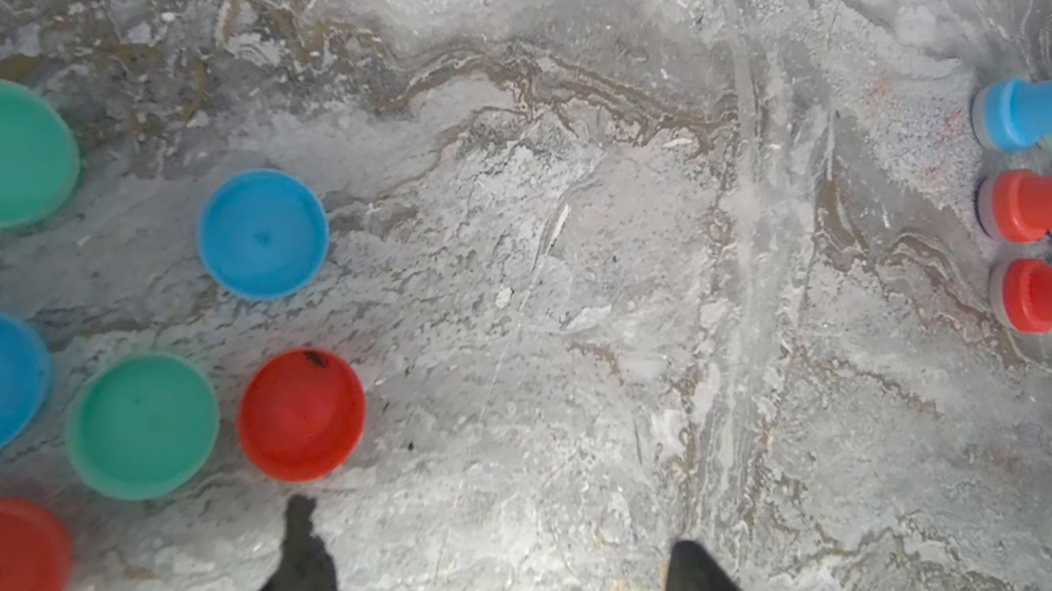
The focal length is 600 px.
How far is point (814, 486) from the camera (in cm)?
19.1
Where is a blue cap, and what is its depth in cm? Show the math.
Position in the image: (262, 235)
Endpoints: (221, 187), (306, 284)
Span in pixels = sqrt((306 - 221)^2 + (284 - 187)^2) = 129 px
Physical span ≈ 2.6 cm
Depth = focal length * physical span / span in pixels = 600 * 2.6 / 129 = 12.1 cm
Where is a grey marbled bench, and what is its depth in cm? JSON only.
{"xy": [583, 12], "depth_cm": 17.2}
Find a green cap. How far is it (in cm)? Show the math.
Position in the image: (142, 426)
Endpoints: (106, 371), (181, 484)
Span in pixels = sqrt((181 - 106)^2 + (484 - 371)^2) = 136 px
Physical span ≈ 2.6 cm
Depth = focal length * physical span / span in pixels = 600 * 2.6 / 136 = 11.5 cm
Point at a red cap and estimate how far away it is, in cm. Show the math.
Position in the image: (302, 413)
Endpoints: (251, 381), (353, 449)
Span in pixels = sqrt((353 - 251)^2 + (449 - 381)^2) = 123 px
Physical span ≈ 2.6 cm
Depth = focal length * physical span / span in pixels = 600 * 2.6 / 123 = 12.7 cm
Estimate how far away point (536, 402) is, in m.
0.158
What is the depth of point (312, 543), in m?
0.132
